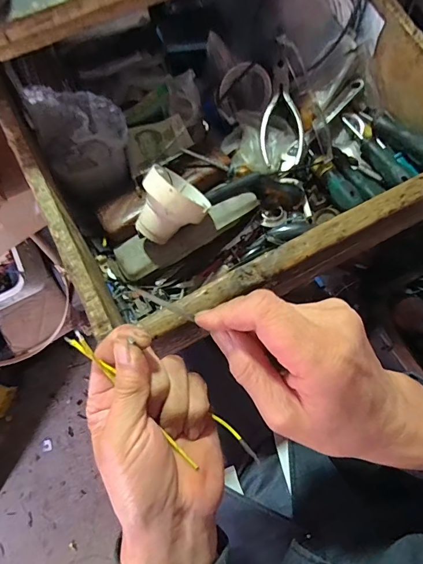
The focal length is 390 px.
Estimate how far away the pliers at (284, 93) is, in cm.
42.8
